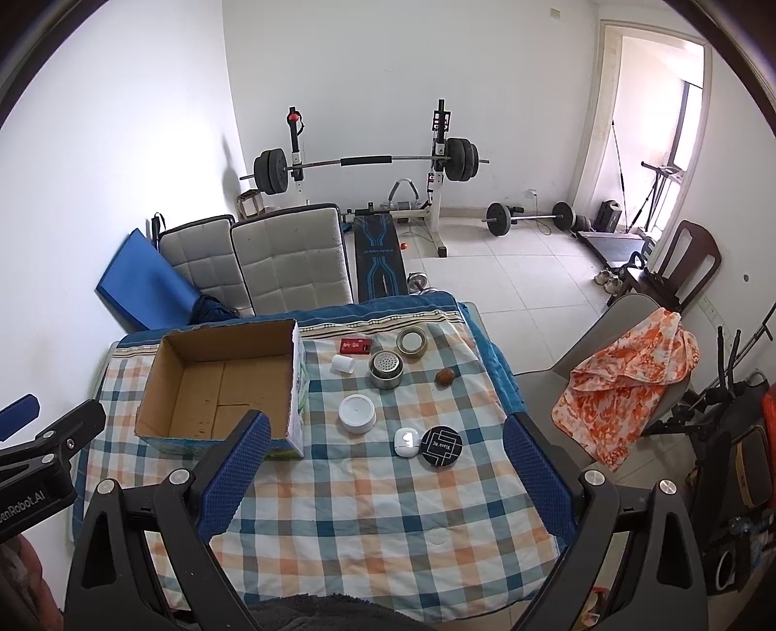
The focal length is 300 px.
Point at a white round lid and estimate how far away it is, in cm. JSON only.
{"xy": [358, 413], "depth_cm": 53.1}
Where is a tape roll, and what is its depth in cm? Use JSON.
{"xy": [411, 341], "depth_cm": 64.5}
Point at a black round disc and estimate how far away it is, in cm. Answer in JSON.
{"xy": [442, 447], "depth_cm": 48.8}
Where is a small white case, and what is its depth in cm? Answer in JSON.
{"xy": [406, 442], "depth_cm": 50.8}
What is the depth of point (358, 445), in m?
0.515
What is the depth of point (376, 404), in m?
0.572
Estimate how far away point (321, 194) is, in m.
2.143
